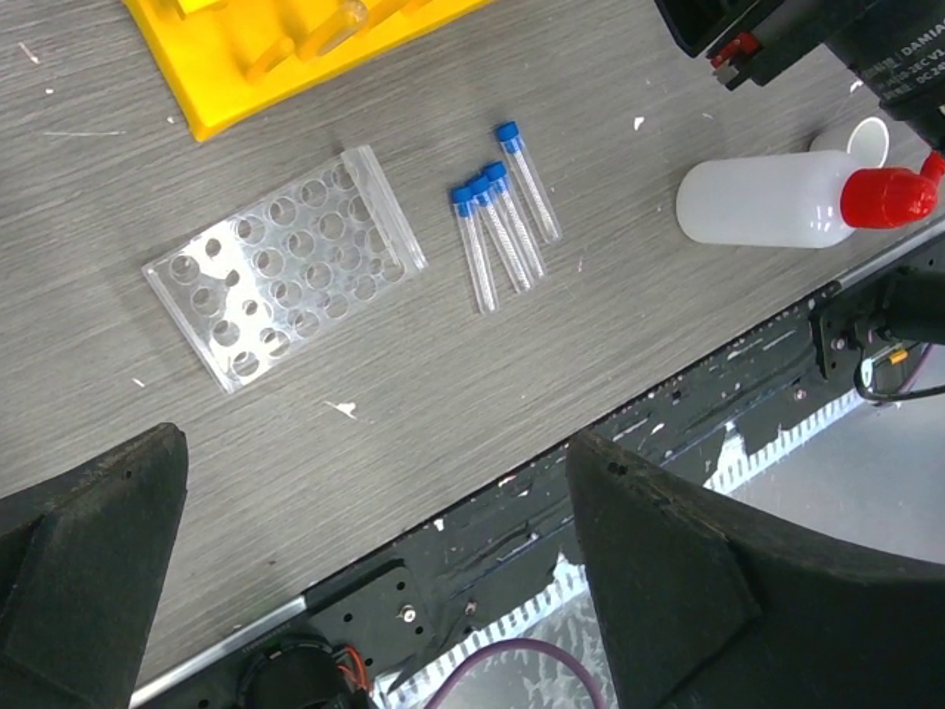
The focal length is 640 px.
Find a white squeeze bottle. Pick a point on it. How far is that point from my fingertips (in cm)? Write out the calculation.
Where the fingertips would meet: at (374, 435), depth ≈ 14.9 cm
White squeeze bottle: at (774, 200), depth ≈ 39.4 cm
Forward = object depth - fingertip depth = 39.4 - 14.9 = 24.5 cm
Right of the fingertips ≈ 24.5 cm
Down from the fingertips ≈ -11.7 cm
Distance = √(forward² + right² + down²) = √(24.5² + 24.5² + (-11.7)²) = 36.6 cm
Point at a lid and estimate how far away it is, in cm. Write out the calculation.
Position in the image: (888, 192)
Opposite edges: (889, 169), (902, 225)
Size in the image = √((902 - 889)² + (225 - 169)²) = 57 px
True size ≈ 3.2 cm
Depth = focal length × true size / size in the image = 640 × 3.2 / 57 = 35.9 cm
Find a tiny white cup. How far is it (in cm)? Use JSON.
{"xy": [861, 139], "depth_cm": 48.0}
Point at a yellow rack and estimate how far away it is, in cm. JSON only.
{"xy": [244, 52], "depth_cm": 31.9}
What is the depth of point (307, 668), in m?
0.37
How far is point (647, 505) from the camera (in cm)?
10.3
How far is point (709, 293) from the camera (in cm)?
49.6
